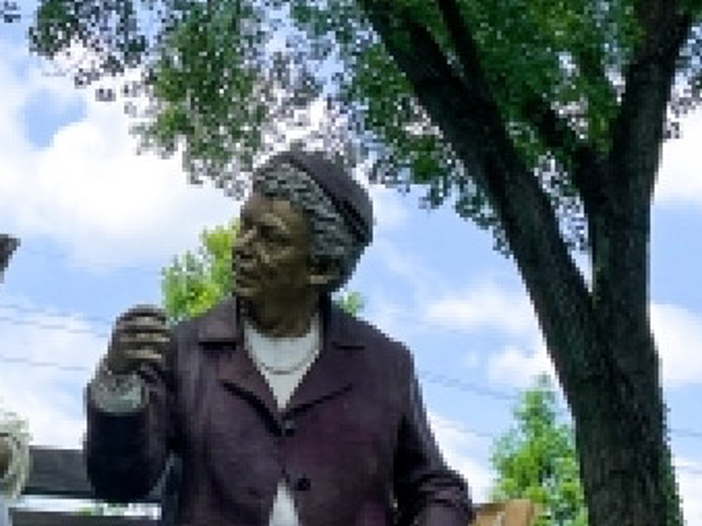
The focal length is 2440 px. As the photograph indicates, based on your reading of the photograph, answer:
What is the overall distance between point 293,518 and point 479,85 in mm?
7255

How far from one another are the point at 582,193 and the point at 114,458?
25.7ft

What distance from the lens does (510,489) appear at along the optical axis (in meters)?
27.1

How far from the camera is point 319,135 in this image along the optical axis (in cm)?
1484

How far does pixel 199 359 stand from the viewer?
5045 mm

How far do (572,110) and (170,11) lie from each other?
9.55 ft

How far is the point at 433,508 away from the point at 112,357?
2.66 ft

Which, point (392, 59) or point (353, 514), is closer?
point (353, 514)

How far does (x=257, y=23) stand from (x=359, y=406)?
1012 centimetres

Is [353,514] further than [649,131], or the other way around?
[649,131]

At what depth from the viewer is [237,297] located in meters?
5.12

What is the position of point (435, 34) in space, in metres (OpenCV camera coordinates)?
(0.42, -1.15, 12.33)

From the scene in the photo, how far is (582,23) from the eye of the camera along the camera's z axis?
37.0 ft

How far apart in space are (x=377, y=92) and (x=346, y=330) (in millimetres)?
8637

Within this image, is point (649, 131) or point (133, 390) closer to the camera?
point (133, 390)

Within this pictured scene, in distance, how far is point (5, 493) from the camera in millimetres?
4516

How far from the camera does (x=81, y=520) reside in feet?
18.2

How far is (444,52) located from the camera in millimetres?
12350

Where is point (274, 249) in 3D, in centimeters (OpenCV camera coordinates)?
(-15, -3, 495)

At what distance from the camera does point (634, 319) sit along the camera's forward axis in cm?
1192

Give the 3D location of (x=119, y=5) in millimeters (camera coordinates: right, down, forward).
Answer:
(-1380, -1542, 14506)
